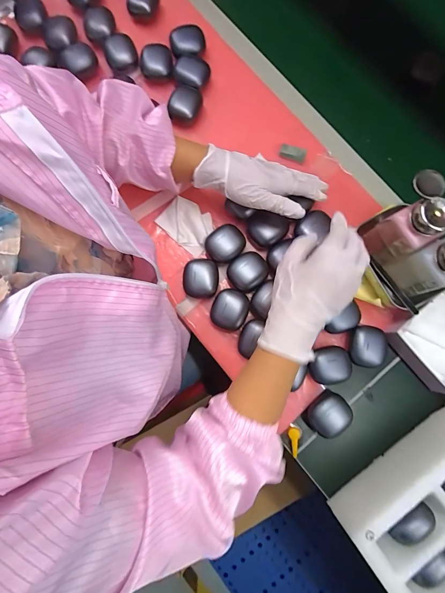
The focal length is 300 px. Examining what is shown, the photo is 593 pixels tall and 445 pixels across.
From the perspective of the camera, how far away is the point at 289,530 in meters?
1.069

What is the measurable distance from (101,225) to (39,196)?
45 millimetres

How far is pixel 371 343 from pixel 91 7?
691 mm

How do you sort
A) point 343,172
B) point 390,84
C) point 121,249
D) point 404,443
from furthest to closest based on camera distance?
point 390,84
point 343,172
point 404,443
point 121,249

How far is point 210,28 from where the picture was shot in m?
0.519

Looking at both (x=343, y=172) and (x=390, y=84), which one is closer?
(x=343, y=172)

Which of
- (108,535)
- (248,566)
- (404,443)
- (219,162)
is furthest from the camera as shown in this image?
(248,566)

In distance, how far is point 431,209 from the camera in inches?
13.03

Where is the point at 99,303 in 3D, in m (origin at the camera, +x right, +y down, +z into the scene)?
(-0.102, 0.006, 0.248)

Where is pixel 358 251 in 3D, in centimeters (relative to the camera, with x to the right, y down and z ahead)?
(14.7, -4.9, 32.2)

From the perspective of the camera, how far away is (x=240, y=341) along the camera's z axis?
0.418m

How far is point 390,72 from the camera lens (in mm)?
546

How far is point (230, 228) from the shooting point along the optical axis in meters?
0.434

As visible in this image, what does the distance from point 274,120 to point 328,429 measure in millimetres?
493

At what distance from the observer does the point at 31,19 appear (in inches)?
19.02

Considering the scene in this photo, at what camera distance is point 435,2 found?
61.7 cm

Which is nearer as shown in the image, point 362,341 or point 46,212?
point 46,212

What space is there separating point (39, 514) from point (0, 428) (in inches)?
1.98

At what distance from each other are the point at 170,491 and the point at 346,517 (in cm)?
24.6

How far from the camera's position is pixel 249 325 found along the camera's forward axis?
418 mm

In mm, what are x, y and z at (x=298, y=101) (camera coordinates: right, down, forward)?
(133, -338, 516)

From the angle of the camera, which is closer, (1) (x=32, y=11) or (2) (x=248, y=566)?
(1) (x=32, y=11)

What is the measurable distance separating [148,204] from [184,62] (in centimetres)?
24.1
